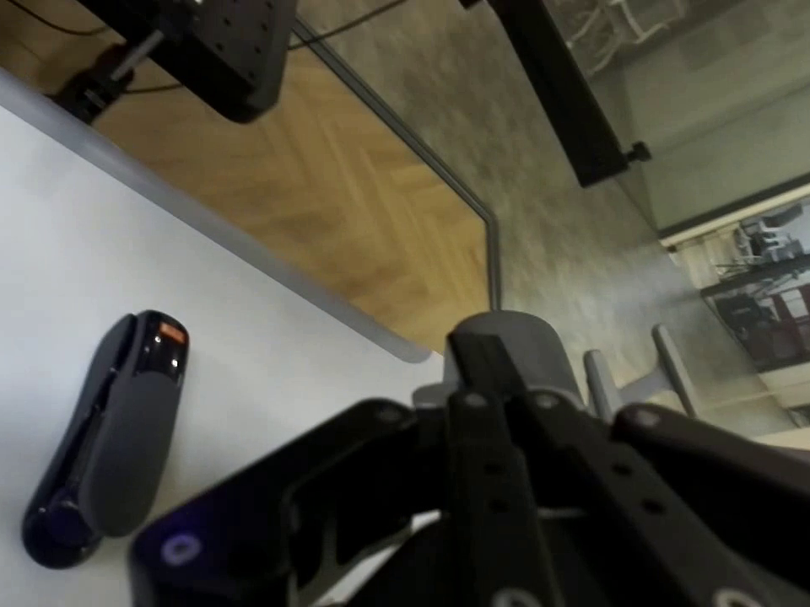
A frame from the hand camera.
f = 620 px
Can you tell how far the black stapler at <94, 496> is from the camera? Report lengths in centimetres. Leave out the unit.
27.0

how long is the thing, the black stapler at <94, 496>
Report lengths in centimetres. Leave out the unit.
13.2

